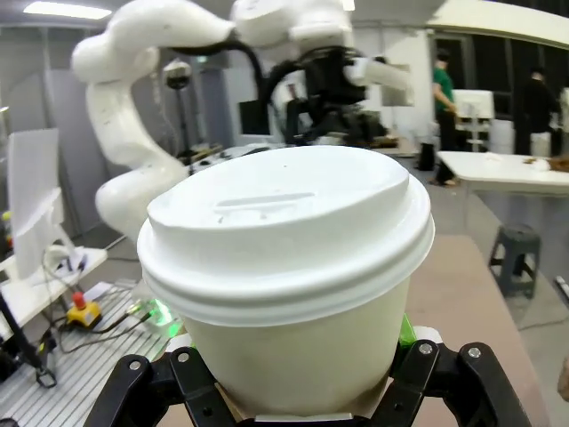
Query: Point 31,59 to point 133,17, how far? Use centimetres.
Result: Just about 296.3 centimetres.
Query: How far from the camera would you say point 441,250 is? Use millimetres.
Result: It's roughly 715 millimetres from the lens.
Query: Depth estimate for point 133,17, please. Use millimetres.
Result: That's 495 millimetres.
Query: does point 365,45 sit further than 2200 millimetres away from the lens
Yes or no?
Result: Yes
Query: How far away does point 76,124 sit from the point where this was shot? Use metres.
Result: Roughly 2.962 metres.
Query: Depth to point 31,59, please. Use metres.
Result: The camera is 2.156 metres from point 31,59.
